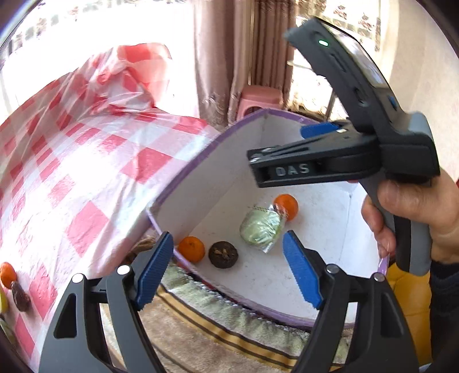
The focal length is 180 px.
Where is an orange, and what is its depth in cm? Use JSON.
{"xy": [190, 248], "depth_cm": 21.8}
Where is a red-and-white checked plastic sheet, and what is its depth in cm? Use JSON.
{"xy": [88, 152], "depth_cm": 23.4}
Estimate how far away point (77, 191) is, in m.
0.18
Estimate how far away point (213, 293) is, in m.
0.13
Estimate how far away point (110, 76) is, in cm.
26.1
